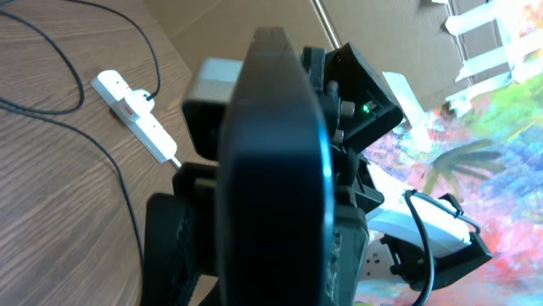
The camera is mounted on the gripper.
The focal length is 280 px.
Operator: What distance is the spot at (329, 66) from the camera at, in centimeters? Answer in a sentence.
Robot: Relative to the camera, the spot at (329, 66) sits at a depth of 18.6 cm.
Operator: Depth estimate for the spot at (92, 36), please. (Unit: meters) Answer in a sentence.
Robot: The distance from the camera to the spot at (92, 36) is 0.561 m.
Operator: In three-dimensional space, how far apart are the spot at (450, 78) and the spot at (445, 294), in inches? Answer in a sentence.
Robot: The straight-line distance between the spot at (450, 78) and the spot at (445, 294) is 40.7 in.
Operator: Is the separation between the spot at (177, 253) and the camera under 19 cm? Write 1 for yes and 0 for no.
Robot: 1
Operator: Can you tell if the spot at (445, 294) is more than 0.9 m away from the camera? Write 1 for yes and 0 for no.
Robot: 1
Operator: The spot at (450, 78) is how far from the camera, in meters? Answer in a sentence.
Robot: The spot at (450, 78) has a depth from the camera of 0.838 m.
